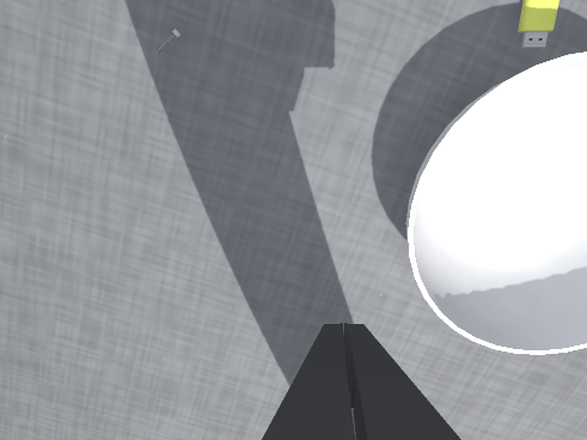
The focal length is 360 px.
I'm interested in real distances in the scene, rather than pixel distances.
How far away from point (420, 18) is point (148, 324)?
32.0 cm

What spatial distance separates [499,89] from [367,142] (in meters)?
0.097

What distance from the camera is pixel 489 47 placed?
234 millimetres

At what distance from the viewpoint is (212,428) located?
353 millimetres

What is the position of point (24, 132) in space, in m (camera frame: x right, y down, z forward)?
(-0.197, -0.064, 0.276)

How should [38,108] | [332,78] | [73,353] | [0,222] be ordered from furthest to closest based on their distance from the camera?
[73,353] → [0,222] → [38,108] → [332,78]

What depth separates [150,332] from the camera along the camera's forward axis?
1.060 ft

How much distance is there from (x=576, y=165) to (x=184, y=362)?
35.8 cm

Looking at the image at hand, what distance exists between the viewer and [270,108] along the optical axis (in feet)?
0.843

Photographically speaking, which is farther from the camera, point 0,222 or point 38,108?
point 0,222

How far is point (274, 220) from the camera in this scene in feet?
0.925

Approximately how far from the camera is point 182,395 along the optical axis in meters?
0.343

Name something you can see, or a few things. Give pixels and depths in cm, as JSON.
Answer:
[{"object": "plug", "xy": [540, 2], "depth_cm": 21.7}, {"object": "bowl", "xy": [560, 203], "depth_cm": 25.6}]

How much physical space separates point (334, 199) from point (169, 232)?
5.32 inches

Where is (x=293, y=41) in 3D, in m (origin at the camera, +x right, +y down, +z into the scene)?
(0.001, -0.119, 0.243)

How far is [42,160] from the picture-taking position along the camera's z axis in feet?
0.924

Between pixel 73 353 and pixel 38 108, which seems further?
pixel 73 353

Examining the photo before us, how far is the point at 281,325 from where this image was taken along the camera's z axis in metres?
0.311
